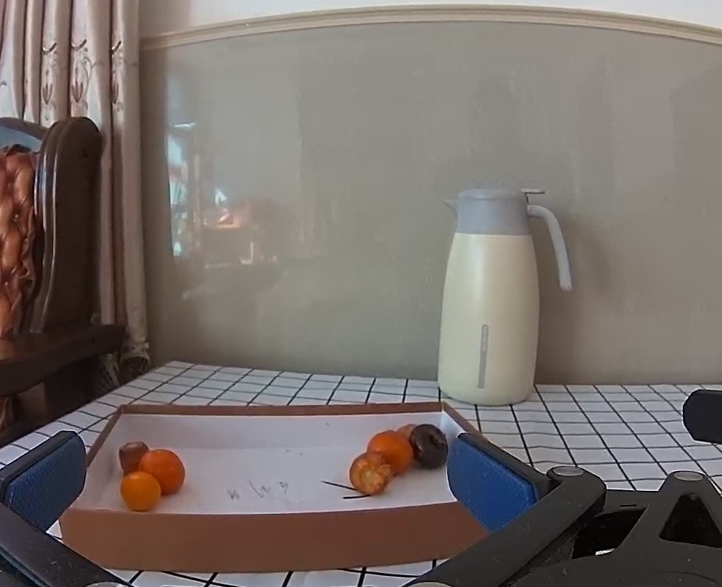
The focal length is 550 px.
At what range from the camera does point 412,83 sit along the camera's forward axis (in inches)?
31.31

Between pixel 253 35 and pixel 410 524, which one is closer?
pixel 410 524

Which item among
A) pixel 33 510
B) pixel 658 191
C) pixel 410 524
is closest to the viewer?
pixel 33 510

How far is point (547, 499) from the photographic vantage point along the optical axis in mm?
89

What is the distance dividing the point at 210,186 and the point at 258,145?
0.103 metres

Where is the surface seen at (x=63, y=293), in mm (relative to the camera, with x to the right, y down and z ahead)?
(-436, -2, 735)

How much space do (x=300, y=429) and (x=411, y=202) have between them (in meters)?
0.414

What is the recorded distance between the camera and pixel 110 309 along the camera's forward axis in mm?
836

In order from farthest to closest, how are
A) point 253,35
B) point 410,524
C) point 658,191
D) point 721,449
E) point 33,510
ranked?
1. point 253,35
2. point 658,191
3. point 721,449
4. point 410,524
5. point 33,510

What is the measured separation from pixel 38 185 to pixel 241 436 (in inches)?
19.89

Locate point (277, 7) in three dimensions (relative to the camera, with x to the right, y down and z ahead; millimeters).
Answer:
(-123, -475, 824)

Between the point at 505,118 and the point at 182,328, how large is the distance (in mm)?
617

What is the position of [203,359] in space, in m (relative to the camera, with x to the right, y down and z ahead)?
(-0.259, 0.110, 0.887)

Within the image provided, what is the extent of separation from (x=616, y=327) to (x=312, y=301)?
1.561ft

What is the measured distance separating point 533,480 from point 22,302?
30.75 inches

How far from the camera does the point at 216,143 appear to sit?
0.848m

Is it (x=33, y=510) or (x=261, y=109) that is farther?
(x=261, y=109)

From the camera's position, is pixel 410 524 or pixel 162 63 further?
pixel 162 63

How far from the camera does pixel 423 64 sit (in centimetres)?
78.9

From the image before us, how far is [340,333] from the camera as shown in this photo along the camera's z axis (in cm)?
85.0

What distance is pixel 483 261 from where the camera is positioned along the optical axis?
2.222ft

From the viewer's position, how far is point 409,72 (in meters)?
0.794

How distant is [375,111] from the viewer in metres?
0.808
